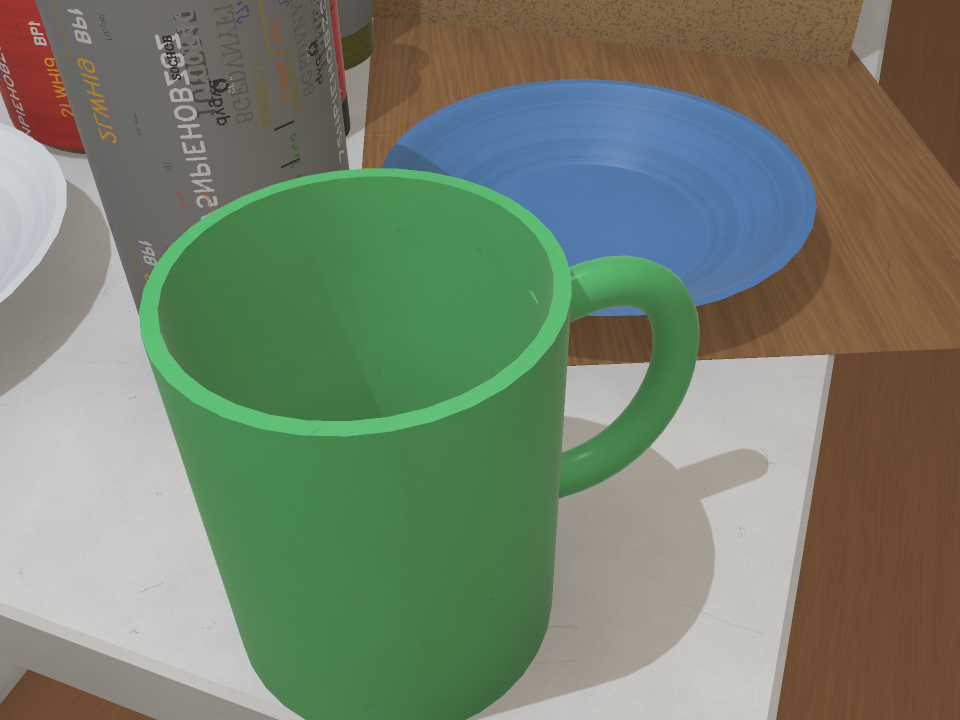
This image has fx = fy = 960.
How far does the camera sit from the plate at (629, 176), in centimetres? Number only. 35.0
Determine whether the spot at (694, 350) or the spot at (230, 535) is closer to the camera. spot at (230, 535)
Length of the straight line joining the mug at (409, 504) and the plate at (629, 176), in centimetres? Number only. 22.9
